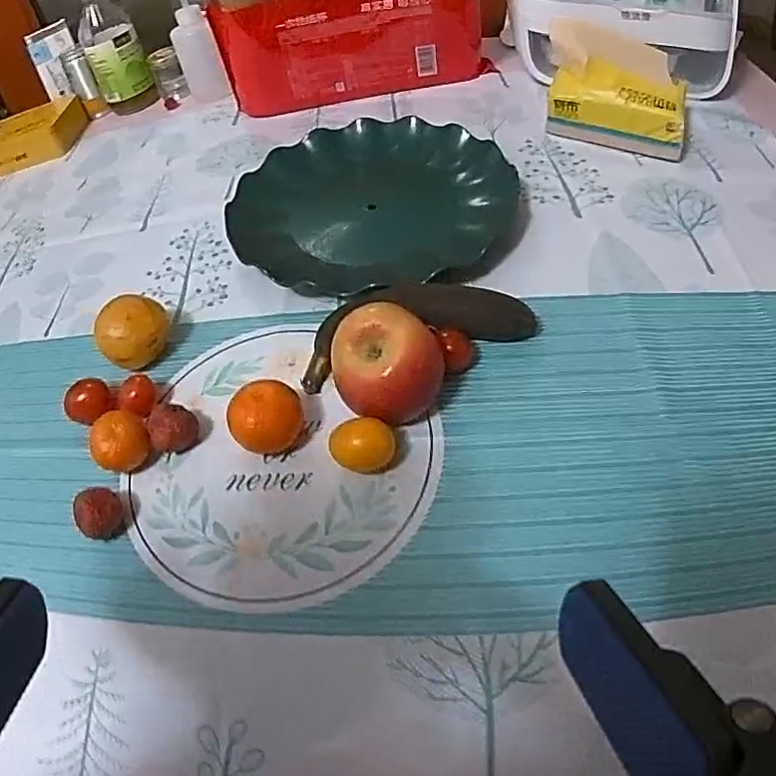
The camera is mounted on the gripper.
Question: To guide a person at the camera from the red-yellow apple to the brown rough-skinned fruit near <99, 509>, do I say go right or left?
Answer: left

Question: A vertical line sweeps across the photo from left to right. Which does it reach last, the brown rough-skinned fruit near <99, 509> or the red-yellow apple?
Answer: the red-yellow apple

